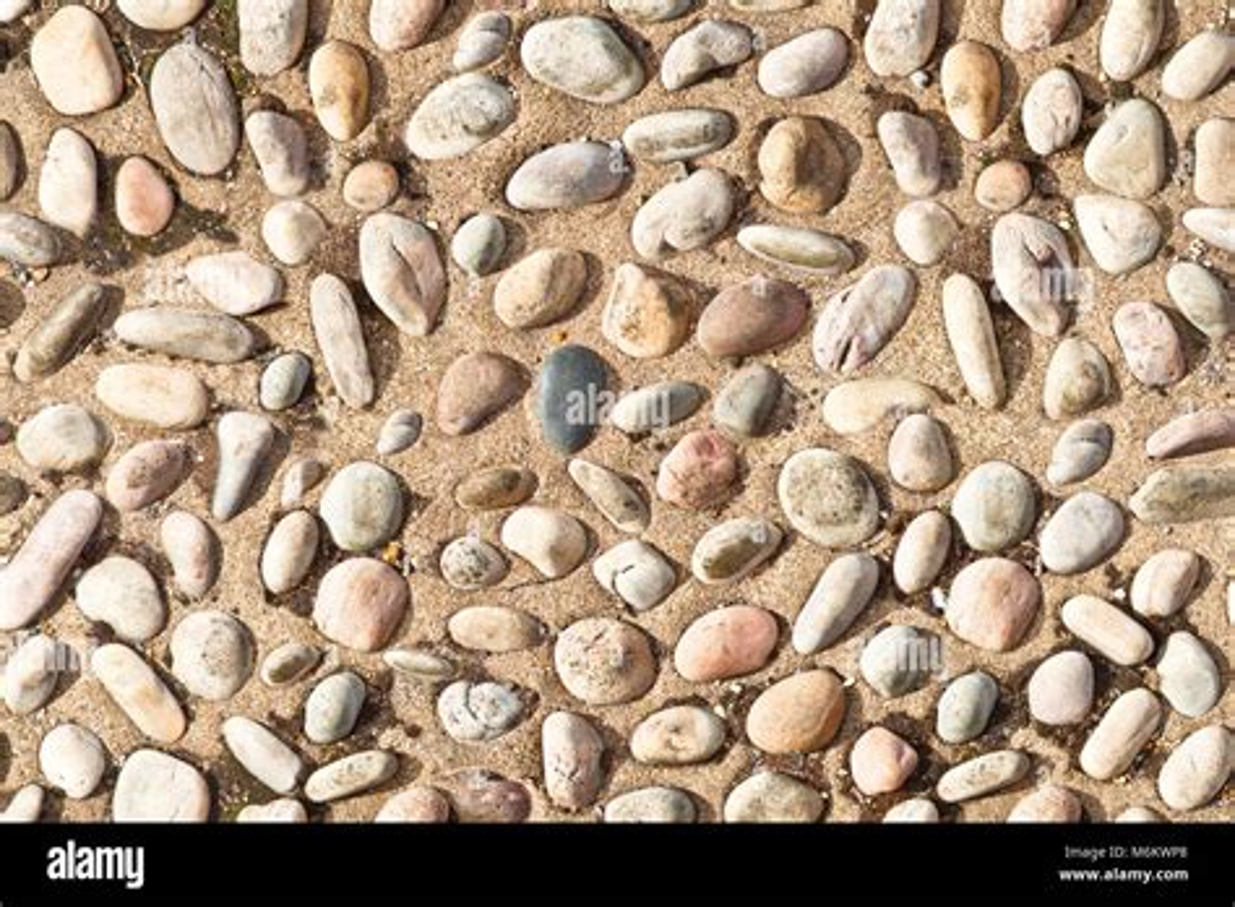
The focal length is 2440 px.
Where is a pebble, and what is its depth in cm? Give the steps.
Pixel: (342, 340)
Endpoints: (321, 274), (360, 407)
Size in pixels = √((360 - 321)² + (407 - 274)²) = 139 px
True size ≈ 7.4 cm
Distance = focal length · true size / size in pixels = 2440 · 7.4 / 139 = 129.9 cm
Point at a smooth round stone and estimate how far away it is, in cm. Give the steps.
Pixel: (582, 58)
Endpoints: (525, 37), (642, 82)
Size in pixels = √((642 - 525)² + (82 - 37)²) = 125 px
True size ≈ 6.6 cm
Distance = focal length · true size / size in pixels = 2440 · 6.6 / 125 = 128.8 cm
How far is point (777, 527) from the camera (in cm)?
130.4
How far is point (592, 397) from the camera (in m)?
1.303
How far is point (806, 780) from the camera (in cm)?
131.0
